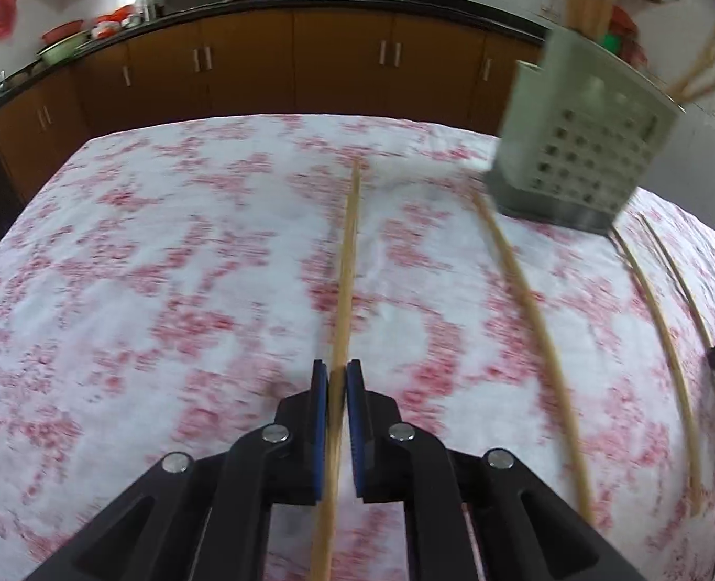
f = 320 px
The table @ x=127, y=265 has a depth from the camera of 15.1 cm.
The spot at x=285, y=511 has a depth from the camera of 9.2 cm.
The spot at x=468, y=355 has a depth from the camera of 13.9 cm.
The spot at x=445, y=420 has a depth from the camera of 11.9 cm.
